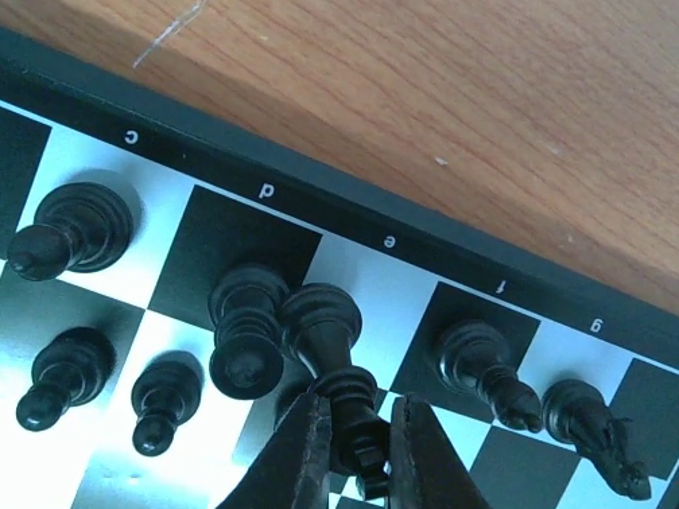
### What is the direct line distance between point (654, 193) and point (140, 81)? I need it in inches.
5.8 in

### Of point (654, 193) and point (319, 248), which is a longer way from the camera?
point (654, 193)

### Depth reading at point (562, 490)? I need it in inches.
6.0 in

